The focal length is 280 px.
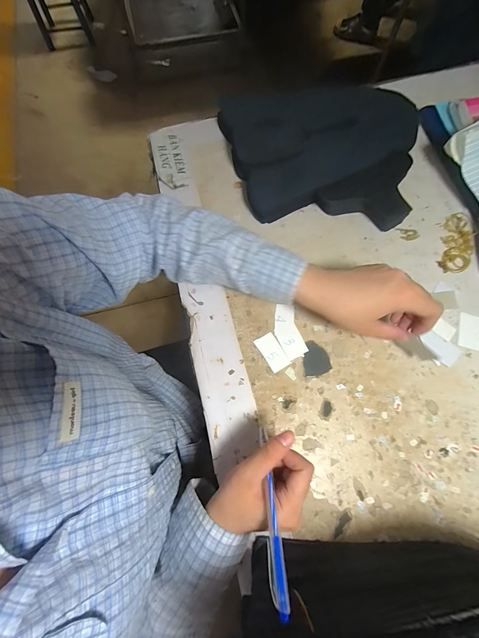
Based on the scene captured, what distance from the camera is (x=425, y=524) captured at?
287mm

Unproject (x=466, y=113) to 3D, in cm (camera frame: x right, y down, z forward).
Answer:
(32.3, -29.3, 39.4)

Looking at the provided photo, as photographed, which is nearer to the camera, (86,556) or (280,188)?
(86,556)

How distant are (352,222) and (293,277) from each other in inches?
7.79

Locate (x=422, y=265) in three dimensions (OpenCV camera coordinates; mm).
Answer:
(249, -72, 375)

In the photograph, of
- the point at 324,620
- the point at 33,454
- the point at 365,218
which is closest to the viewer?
the point at 33,454

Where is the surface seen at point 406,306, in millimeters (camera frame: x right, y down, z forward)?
(156, -11, 257)

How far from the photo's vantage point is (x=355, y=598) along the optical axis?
0.673ft

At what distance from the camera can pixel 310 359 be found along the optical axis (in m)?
0.338

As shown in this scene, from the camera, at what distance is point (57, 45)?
74.80 inches

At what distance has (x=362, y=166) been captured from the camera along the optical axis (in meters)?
0.387

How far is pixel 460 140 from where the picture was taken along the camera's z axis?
358 mm

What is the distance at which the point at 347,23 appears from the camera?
1.621 meters

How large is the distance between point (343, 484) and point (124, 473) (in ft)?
0.739

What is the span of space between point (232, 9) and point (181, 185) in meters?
2.303

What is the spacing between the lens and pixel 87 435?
0.608ft

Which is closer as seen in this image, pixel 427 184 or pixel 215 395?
pixel 215 395

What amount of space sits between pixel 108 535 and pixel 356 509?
9.50 inches

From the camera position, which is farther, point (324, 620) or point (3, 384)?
point (324, 620)

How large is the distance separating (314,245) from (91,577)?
1.290 feet

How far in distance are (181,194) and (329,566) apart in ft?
1.564

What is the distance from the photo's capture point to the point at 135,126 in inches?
68.57

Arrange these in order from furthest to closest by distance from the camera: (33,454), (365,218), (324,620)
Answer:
1. (365,218)
2. (324,620)
3. (33,454)
